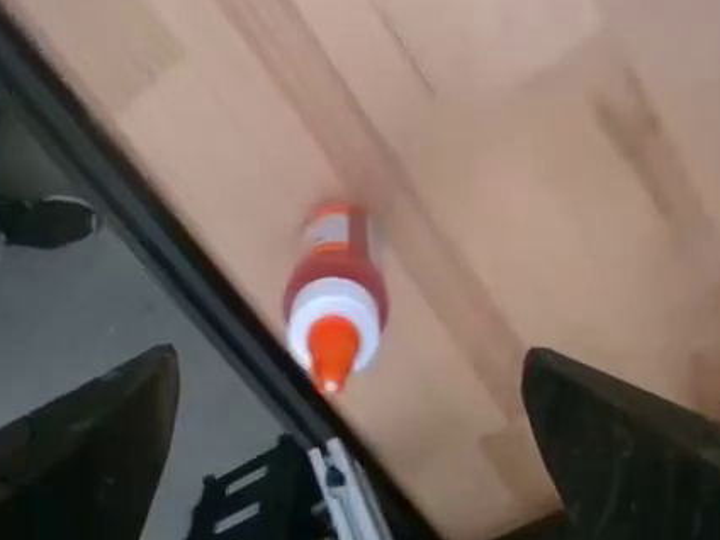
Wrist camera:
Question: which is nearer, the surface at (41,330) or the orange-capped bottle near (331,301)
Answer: I'd say the orange-capped bottle near (331,301).

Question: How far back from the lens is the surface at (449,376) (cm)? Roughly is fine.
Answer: About 27 cm.

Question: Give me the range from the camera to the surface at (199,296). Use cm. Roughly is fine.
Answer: I'd estimate 25 cm.

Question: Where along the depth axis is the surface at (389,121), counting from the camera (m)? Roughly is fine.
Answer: About 0.23 m.

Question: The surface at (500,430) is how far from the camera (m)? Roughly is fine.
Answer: Maybe 0.28 m.

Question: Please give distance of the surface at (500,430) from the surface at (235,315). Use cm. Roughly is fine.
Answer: Roughly 14 cm in a straight line.

